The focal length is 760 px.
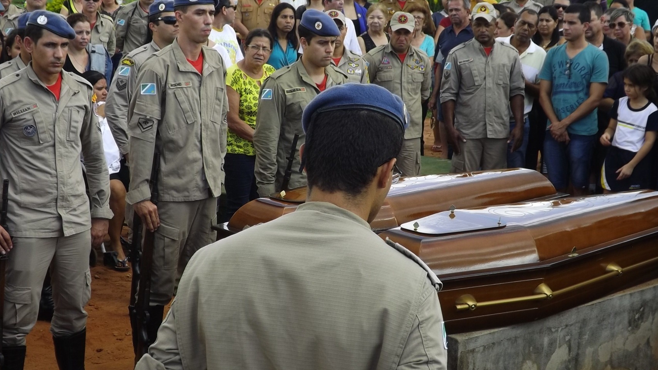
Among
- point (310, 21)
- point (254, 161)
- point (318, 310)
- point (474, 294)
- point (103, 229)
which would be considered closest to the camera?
point (318, 310)

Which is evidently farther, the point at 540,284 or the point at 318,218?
the point at 540,284

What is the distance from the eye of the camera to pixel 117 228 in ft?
18.9

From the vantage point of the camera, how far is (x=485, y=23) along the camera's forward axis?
6239 mm

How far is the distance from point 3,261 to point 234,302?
7.72ft

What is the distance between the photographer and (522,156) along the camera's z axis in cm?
664

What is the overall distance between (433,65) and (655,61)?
2.51m

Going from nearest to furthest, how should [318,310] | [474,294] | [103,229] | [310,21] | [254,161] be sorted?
[318,310]
[474,294]
[103,229]
[310,21]
[254,161]

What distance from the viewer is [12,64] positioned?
425cm

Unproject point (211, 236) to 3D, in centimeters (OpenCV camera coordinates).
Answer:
(-66, 29, 424)

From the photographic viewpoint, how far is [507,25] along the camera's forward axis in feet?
24.9

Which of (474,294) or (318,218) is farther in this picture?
(474,294)

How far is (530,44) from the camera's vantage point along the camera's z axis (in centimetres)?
695

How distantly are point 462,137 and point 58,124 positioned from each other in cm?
373

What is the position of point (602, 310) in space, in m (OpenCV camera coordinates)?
(1.33, 0.61, 3.72)

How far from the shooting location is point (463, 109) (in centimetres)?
638

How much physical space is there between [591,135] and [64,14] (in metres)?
5.49

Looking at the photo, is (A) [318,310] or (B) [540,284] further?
(B) [540,284]

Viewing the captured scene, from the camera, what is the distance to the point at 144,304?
3.88 metres

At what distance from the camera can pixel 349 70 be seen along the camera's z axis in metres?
5.59

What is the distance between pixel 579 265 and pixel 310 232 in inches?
95.2

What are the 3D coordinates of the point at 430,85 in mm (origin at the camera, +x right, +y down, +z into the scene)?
(899, -884, 6717)

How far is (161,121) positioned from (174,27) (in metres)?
1.86
